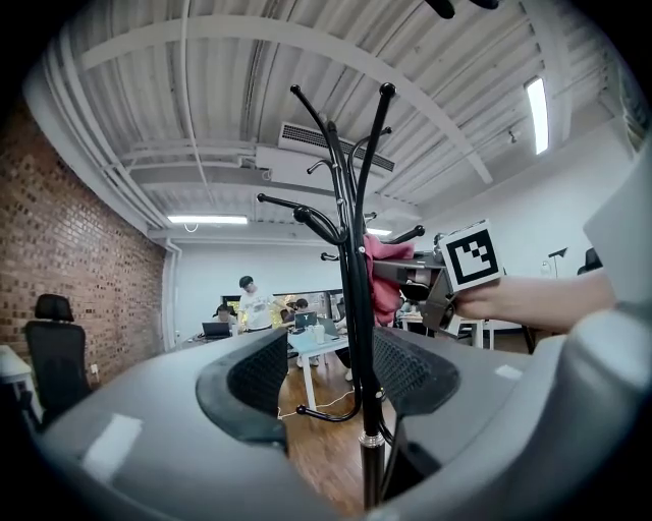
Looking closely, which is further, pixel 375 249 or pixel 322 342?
pixel 322 342

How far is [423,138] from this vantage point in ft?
4.845

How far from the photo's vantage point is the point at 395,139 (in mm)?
1536

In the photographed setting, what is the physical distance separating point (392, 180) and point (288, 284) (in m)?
3.063

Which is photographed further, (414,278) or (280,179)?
(280,179)

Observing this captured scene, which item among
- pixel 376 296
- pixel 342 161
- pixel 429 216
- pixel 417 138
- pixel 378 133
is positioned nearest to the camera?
pixel 378 133

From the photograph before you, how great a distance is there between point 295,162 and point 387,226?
313.1 cm

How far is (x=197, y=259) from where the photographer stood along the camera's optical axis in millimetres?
2731

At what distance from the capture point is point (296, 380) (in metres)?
1.849

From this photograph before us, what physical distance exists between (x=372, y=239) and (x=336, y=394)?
6.772 feet

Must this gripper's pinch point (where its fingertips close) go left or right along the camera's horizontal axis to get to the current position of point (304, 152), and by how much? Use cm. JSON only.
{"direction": "left", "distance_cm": 25.6}

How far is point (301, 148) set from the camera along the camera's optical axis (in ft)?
4.335

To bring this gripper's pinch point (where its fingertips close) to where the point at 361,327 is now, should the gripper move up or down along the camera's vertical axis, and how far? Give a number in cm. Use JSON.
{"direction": "down", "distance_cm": 6.0}

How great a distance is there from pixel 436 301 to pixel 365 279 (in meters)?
0.110

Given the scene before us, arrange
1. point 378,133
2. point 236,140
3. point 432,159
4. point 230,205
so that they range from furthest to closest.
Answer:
1. point 230,205
2. point 432,159
3. point 236,140
4. point 378,133

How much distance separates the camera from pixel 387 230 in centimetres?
304.0

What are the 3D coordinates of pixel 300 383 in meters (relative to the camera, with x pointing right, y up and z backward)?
(-0.394, -1.793, -1.759)

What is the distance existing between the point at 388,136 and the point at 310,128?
3.226 ft

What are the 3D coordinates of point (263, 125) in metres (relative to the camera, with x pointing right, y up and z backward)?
(-0.670, 1.341, -1.236)

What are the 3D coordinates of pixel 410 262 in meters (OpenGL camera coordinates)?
(0.121, -0.010, -0.212)

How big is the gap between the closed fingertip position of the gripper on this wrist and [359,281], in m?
0.138

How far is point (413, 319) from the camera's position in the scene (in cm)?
194.6

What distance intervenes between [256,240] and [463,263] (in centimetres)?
309.6

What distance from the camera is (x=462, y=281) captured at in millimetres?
139

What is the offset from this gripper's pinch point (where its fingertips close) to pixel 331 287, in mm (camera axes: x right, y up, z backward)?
(80, -806, -3893)

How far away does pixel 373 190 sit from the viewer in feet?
6.781

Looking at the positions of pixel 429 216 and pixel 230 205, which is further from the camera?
pixel 429 216
